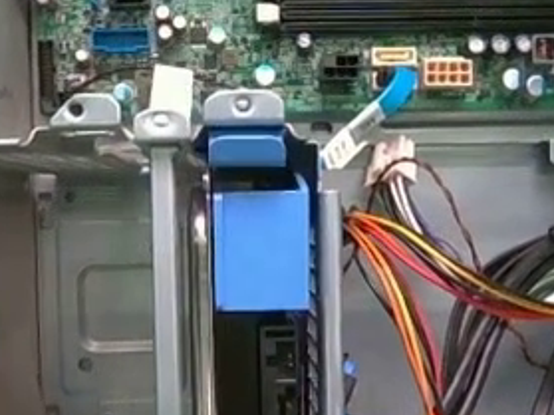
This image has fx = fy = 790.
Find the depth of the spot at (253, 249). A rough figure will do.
around 0.17 meters
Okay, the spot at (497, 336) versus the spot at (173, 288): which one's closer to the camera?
the spot at (173, 288)
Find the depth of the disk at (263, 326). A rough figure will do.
around 0.18 meters
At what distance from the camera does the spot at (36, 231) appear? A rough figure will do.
around 0.32 meters
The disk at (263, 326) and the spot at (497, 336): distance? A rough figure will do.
around 0.13 meters
